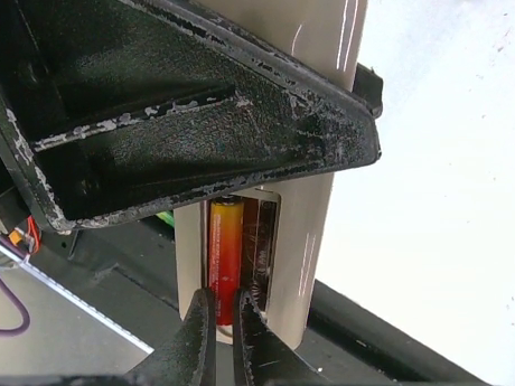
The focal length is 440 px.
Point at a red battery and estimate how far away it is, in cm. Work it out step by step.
Position in the image: (226, 209)
Endpoints: (209, 260), (240, 261)
Span in the image = √((240 − 209)² + (261 − 260)²) = 31 px
Actual span ≈ 1.0 cm
Depth = focal length × actual span / span in the image = 440 × 1.0 / 31 = 14.2 cm
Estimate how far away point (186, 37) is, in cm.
9.5
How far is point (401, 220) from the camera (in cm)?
32.5
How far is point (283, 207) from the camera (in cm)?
12.8
